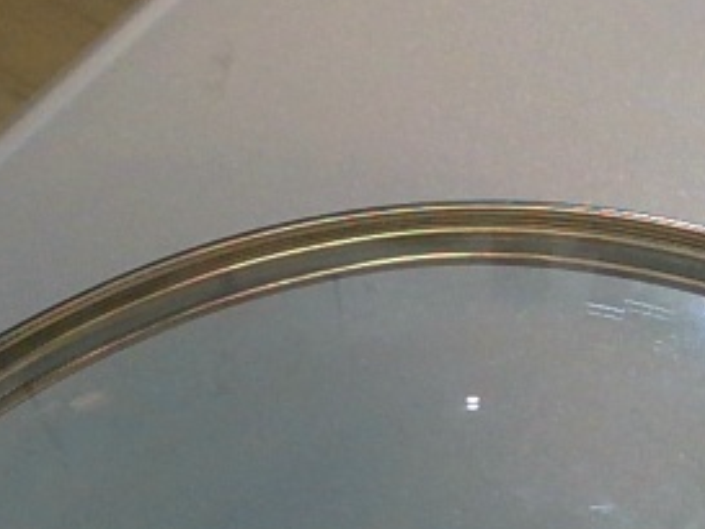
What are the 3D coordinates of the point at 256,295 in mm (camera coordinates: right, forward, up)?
(-16, 175, -5)

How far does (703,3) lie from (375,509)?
16.8cm

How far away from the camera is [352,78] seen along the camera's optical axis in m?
0.278

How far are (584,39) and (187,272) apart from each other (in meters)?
0.150

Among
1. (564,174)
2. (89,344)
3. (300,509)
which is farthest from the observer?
(564,174)

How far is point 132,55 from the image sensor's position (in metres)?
0.292

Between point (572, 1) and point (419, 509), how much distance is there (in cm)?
15.5

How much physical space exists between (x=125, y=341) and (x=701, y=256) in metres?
0.095

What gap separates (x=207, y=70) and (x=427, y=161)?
0.223 ft

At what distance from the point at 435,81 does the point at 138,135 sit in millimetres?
78

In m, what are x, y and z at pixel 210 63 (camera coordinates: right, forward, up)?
(-0.038, 0.287, 0.053)

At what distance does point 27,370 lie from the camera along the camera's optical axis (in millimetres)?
162

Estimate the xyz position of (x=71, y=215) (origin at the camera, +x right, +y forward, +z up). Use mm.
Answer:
(-70, 264, 12)

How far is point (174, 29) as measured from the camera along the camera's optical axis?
0.970ft

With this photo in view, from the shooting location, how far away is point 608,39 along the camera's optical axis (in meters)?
0.275

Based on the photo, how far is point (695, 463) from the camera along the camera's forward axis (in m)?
0.177

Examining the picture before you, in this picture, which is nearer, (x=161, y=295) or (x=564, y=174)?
(x=161, y=295)

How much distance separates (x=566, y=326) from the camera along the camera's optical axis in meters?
0.186

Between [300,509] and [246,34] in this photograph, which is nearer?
[300,509]

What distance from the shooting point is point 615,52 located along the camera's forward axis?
27.2cm

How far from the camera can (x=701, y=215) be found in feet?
0.785

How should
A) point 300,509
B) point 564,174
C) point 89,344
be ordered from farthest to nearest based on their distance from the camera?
point 564,174, point 300,509, point 89,344
